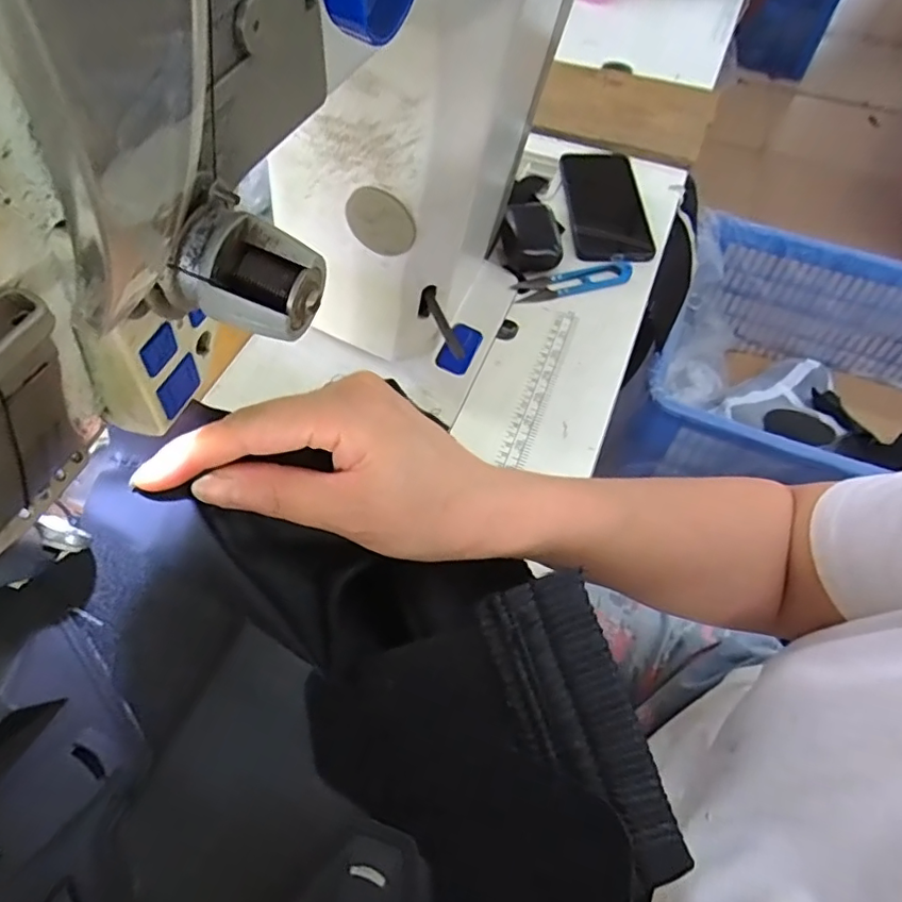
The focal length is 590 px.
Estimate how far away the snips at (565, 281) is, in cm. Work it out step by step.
Edges: (515, 295), (633, 269)
Actual size across the view ≈ 11.5 cm
Size in the image = √((633 − 515)² + (295 − 269)²) = 121 px
Distance = focal length × actual size ÷ size in the image = 590 × 11.5 ÷ 121 = 56.1 cm
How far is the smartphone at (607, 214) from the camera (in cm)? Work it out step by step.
Edges: (595, 153), (616, 260)
Actual size across the view ≈ 11.7 cm
Size in the image = √((616 − 595)² + (260 − 153)²) = 109 px
Distance = focal length × actual size ÷ size in the image = 590 × 11.7 ÷ 109 = 63.3 cm
